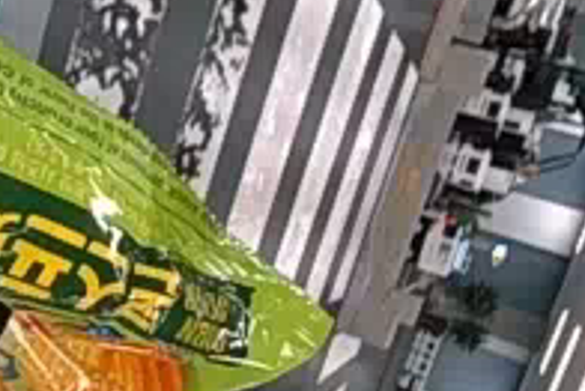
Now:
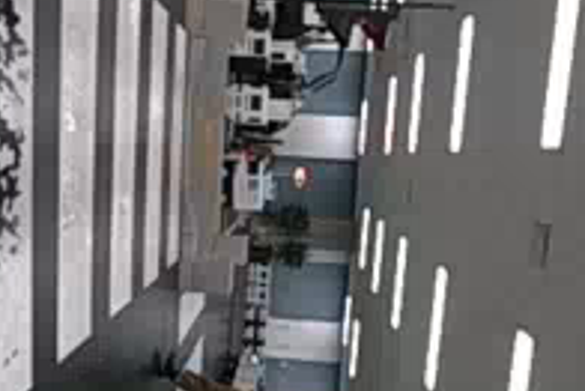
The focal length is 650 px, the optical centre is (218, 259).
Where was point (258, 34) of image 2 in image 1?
[496, 96]
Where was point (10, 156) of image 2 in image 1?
[199, 136]
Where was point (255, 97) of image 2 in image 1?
[473, 160]
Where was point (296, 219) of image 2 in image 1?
[483, 299]
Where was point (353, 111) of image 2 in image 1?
[581, 204]
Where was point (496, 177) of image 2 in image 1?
out of view
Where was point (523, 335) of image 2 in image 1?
out of view
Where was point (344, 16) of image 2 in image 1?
out of view
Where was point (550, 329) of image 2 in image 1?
out of view
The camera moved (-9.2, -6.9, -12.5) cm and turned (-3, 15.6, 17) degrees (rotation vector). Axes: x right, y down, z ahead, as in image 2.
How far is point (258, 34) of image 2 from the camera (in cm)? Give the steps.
Same point in image 1: (496, 96)
Lens distortion: small
Without the rotation = (496, 96) rotated by (3, -15.6, -17) degrees = (249, 25)
Disparity in x = 249 − 258 = -9 px, too small to triangulate
Estimated depth ≈ 874.1 cm
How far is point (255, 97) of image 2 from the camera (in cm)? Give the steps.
Same point in image 1: (473, 160)
Lens distortion: small
Without the rotation = (473, 160) rotated by (3, -15.6, -17) degrees = (246, 90)
Disparity in x = 246 − 255 = -9 px, too small to triangulate
Estimated depth ≈ 897.8 cm
